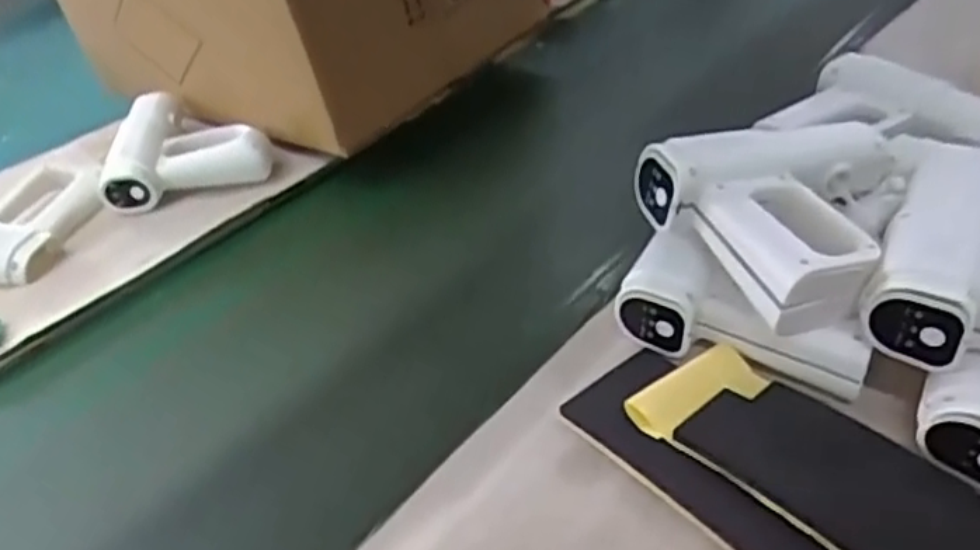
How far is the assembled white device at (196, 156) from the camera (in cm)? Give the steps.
Edges: (98, 189), (272, 145)
Actual size: about 20.7 cm
Size in pixels = sqrt((272 - 98)^2 + (189 - 145)^2) = 179 px
Focal length: about 840 px
Depth = focal length * actual size / size in pixels = 840 * 20.7 / 179 = 97.1 cm
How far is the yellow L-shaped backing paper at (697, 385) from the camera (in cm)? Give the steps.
Edges: (638, 429), (748, 363)
Actual size: about 9.0 cm
Size in pixels = sqrt((748 - 638)^2 + (429 - 363)^2) = 128 px
Depth = focal length * actual size / size in pixels = 840 * 9.0 / 128 = 59.1 cm
